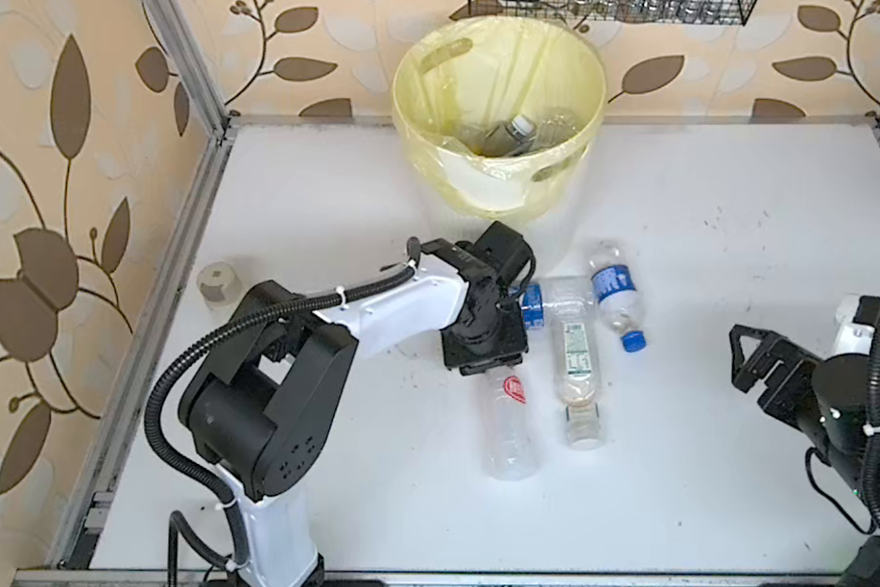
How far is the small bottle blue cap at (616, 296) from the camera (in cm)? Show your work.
Physical size: about 16.1 cm
Opposite edges: (605, 240), (627, 351)
Apparent size = sqrt((627 - 605)^2 + (351 - 240)^2) = 113 px
Focal length: about 710 px
Distance = focal length * physical size / apparent size = 710 * 16.1 / 113 = 101.2 cm
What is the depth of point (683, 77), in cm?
118.8
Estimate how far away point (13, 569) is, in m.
0.785
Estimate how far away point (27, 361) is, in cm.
80.1
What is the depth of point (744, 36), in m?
1.129
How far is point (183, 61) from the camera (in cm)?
114.6
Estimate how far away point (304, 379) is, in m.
0.487
